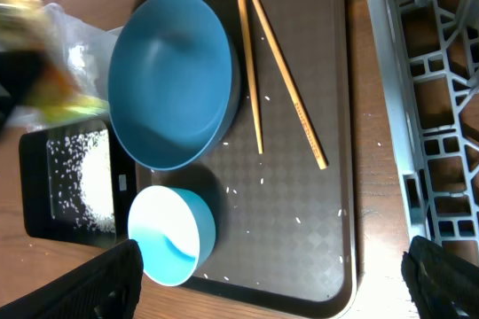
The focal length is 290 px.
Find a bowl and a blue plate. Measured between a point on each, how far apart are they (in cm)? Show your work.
Bowl: pixel (171, 229), depth ≈ 39.1 cm
Blue plate: pixel (174, 81), depth ≈ 37.6 cm
Gap in the image plane ≈ 19.8 cm
Depth gap = 39.1 - 37.6 = 1.5 cm
Distance = sqrt(gap in the image plane^2 + depth gap^2) = sqrt(19.8^2 + 1.5^2) = 19.9 cm
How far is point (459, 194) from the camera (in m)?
0.23
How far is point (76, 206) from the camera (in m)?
0.50
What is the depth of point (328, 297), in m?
0.29
